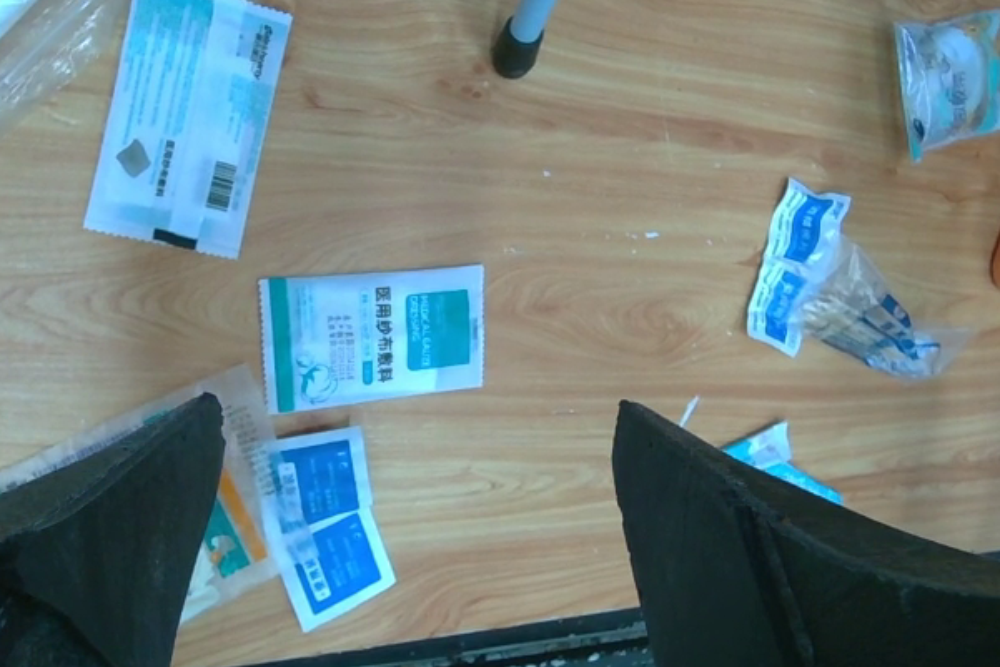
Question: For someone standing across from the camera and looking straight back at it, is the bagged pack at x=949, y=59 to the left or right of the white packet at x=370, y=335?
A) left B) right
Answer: A

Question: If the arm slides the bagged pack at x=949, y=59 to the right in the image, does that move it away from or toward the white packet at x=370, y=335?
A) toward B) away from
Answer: B

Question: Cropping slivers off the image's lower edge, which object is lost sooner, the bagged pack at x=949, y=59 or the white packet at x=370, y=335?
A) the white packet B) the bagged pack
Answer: A

